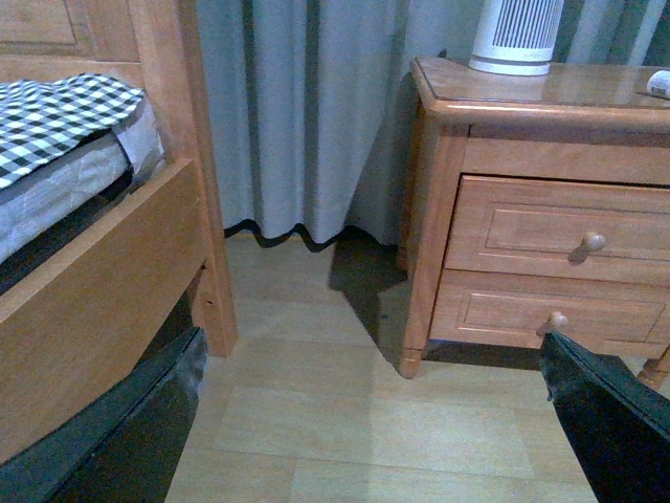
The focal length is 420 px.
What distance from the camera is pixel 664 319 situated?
0.61 metres

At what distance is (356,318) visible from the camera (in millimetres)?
897

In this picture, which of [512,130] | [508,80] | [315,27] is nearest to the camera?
[512,130]

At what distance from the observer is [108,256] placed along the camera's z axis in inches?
15.09

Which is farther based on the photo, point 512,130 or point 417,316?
point 417,316

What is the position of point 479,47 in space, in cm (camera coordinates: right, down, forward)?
(23.7, -34.1, 67.5)

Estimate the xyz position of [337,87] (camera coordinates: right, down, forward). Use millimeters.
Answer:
(6, -360, 882)

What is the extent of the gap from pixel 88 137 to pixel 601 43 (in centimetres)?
90.6

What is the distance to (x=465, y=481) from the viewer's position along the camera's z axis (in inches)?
23.44

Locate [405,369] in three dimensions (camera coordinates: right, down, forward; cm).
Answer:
(12.5, 19.7, 73.8)

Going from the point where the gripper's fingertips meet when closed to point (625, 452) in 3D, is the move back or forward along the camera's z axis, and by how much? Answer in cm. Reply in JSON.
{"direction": "back", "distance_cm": 2.8}

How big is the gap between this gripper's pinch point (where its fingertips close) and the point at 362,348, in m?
0.73

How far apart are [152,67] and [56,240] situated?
0.25 meters

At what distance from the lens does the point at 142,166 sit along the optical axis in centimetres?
48.4

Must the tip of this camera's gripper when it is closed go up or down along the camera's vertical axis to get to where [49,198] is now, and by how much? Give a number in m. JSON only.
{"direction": "up", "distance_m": 0.071}

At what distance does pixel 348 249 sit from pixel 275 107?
0.42 m

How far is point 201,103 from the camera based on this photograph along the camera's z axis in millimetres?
565

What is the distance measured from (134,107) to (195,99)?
9.7 cm

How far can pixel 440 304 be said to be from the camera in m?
0.65

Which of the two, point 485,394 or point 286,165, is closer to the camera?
point 485,394

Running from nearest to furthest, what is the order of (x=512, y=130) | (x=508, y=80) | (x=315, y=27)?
(x=512, y=130), (x=508, y=80), (x=315, y=27)

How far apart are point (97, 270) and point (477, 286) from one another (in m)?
0.49

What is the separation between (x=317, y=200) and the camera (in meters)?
1.04

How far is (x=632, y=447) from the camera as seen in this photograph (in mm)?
73

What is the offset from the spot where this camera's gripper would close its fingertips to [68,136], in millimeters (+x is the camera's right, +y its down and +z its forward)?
(-250, -131, 273)

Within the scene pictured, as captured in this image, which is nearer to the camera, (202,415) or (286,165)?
(202,415)
